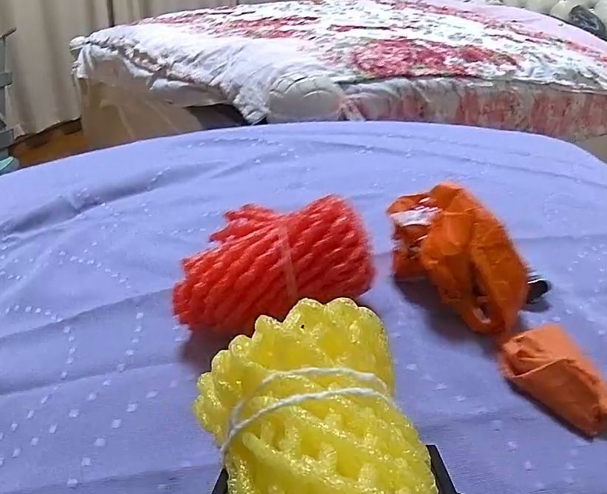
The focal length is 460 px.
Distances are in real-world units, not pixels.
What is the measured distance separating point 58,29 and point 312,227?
276.3 centimetres

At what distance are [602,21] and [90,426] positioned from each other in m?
2.40

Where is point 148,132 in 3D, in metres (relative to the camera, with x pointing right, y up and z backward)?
(-0.419, 0.330, -1.171)

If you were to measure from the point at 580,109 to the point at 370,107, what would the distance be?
76.4 cm

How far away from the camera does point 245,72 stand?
619 millimetres

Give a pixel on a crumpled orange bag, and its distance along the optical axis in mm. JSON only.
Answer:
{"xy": [464, 254], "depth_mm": 179}

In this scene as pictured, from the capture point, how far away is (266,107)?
22.36 inches

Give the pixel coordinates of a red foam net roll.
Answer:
[277,272]

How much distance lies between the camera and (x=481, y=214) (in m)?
0.18

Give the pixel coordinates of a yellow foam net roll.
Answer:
(317,455)

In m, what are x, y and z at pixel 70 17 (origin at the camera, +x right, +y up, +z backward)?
(-1.331, 1.411, -2.145)

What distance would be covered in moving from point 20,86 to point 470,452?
9.358ft

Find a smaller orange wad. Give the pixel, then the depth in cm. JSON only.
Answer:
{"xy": [560, 376], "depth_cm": 14.7}

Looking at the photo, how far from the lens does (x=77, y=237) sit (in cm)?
26.0

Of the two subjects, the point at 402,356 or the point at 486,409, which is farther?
the point at 402,356

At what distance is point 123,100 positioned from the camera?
131.1cm

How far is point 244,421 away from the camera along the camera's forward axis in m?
0.09

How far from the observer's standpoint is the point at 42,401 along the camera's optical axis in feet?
0.52

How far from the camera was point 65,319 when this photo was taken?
198 millimetres

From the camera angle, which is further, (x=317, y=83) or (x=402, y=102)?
(x=402, y=102)

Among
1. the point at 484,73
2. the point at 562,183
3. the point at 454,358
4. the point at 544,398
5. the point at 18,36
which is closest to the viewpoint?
the point at 544,398
